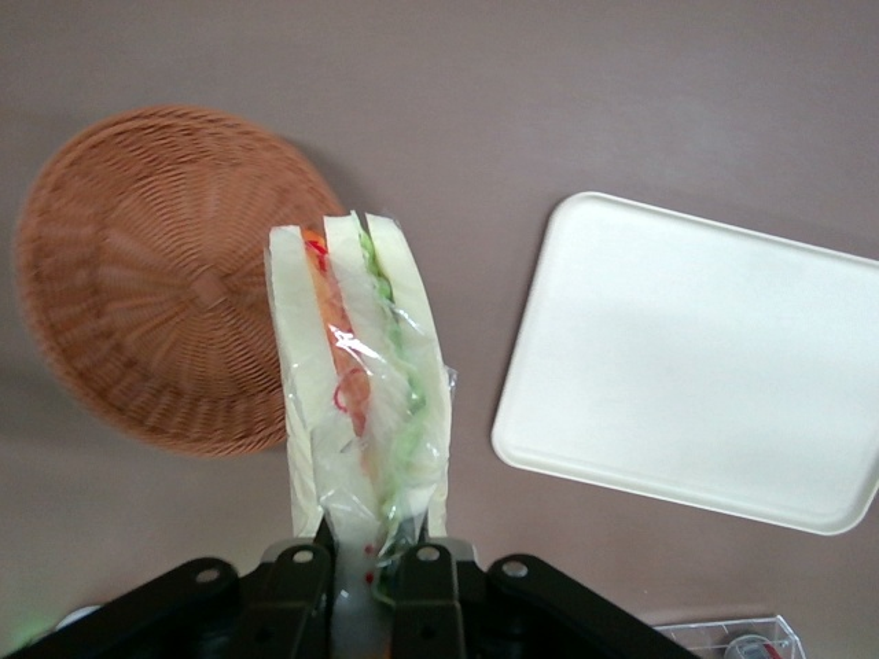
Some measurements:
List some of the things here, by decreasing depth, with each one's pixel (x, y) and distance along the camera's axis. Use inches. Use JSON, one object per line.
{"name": "clear plastic container", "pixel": [708, 640], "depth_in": 22.3}
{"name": "white rectangular tray", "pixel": [659, 353], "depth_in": 19.5}
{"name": "brown wicker basket", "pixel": [142, 242], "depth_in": 18.6}

